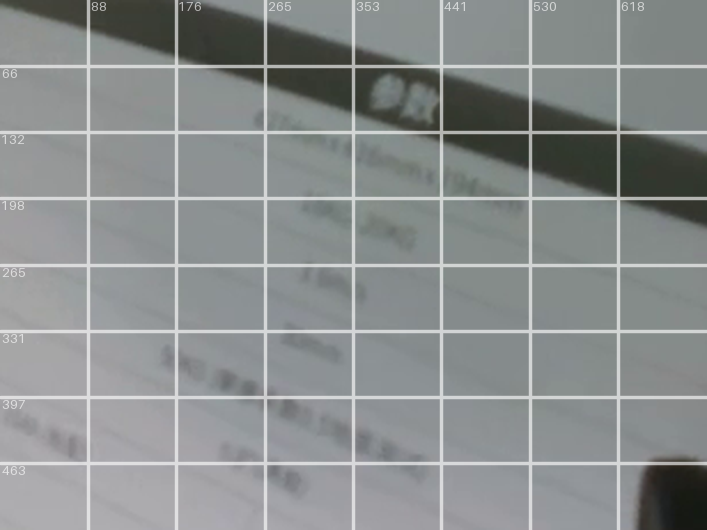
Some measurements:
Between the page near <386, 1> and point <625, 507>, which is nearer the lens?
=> point <625, 507>
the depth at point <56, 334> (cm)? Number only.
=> 18.7
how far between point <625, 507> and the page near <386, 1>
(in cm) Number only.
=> 6.8
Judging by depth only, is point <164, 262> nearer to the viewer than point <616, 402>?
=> nope
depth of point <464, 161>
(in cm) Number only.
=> 16.4
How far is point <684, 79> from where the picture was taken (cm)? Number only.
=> 15.4
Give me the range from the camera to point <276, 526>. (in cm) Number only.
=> 16.7
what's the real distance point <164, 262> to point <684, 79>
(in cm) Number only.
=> 7.0
